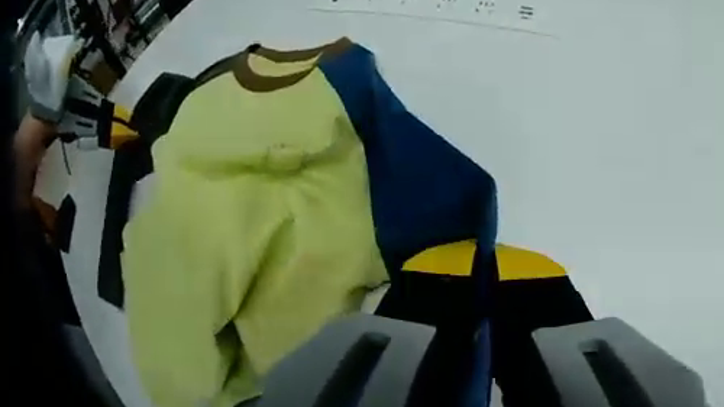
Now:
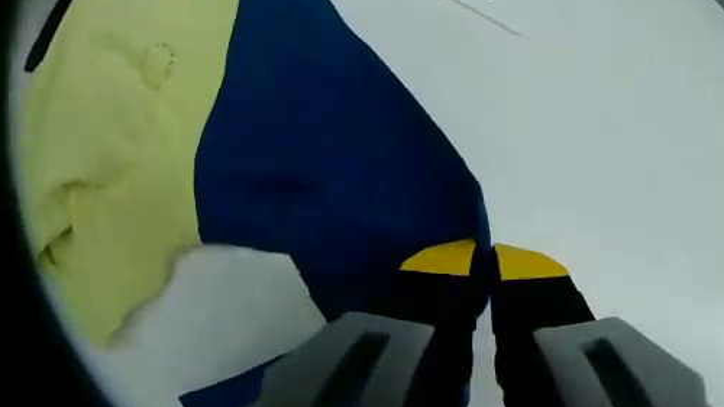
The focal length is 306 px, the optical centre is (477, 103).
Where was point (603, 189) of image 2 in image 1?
[663, 123]
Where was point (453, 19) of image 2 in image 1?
[509, 42]
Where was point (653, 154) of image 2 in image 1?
[693, 89]
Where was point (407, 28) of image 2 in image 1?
[479, 58]
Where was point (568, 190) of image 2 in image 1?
[638, 131]
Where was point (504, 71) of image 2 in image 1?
[561, 66]
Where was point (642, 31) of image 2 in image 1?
[651, 0]
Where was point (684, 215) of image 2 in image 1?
out of view
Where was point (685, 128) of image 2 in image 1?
[713, 62]
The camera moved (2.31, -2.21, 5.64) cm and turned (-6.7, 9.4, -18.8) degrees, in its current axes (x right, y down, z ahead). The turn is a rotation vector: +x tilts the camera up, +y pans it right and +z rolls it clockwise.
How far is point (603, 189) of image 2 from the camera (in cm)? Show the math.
In image 1: (663, 123)
Lens distortion: too large to triangulate
Depth by eye ≈ 17.2 cm
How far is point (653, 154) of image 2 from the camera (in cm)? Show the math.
In image 1: (693, 89)
Lens distortion: too large to triangulate
Depth by eye ≈ 20.4 cm
